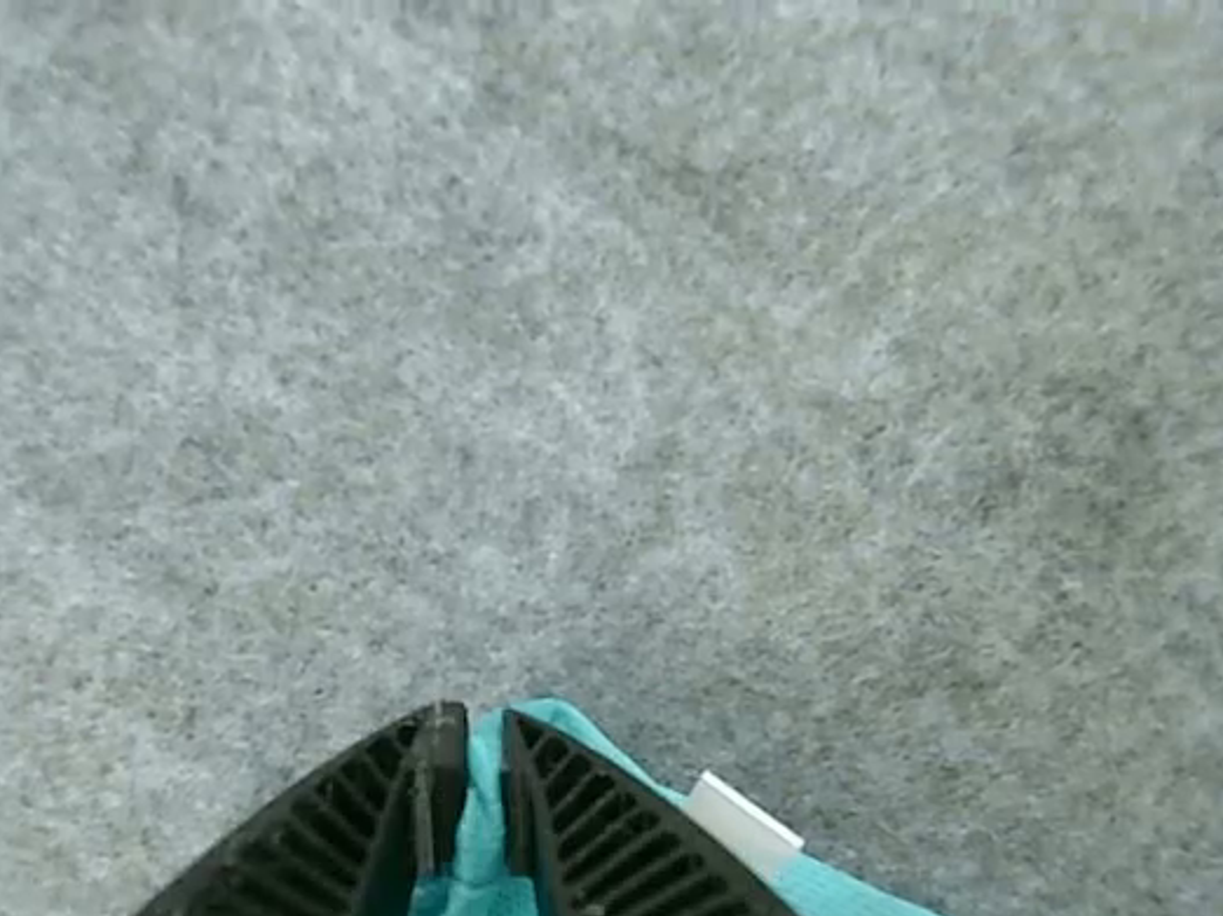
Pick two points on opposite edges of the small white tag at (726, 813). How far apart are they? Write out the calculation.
Physical size: about 1.6 cm
Endpoints: (693, 787), (788, 863)
Size in the image = sqrt((788 - 693)^2 + (863 - 787)^2) = 122 px
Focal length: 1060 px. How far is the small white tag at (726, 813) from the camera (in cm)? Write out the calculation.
Distance from the camera = focal length * physical size / size in the image = 1060 * 1.6 / 122 = 13.9 cm
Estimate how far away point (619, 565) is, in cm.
14.0
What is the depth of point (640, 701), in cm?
14.3
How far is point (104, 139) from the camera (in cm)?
13.3
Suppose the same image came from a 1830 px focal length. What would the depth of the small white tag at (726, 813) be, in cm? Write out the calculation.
Distance from the camera = focal length * physical size / size in the image = 1830 * 1.6 / 122 = 24.0 cm
